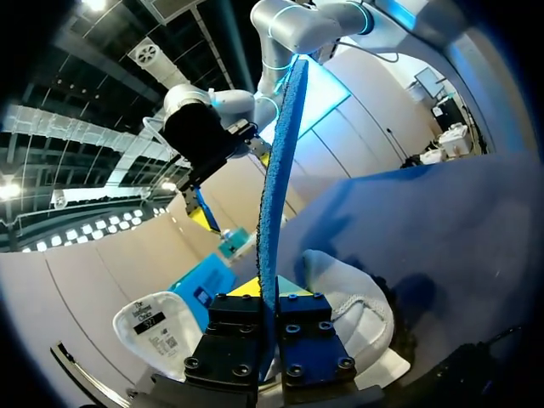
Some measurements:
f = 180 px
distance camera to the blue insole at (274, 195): 0.07 m.
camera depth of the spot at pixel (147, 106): 3.50 m.
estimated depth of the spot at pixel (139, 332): 0.10 m.
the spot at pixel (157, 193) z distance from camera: 6.18 m.
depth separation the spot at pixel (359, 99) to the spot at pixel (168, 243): 0.53 m.
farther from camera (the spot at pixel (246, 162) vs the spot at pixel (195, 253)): The spot at pixel (195, 253).
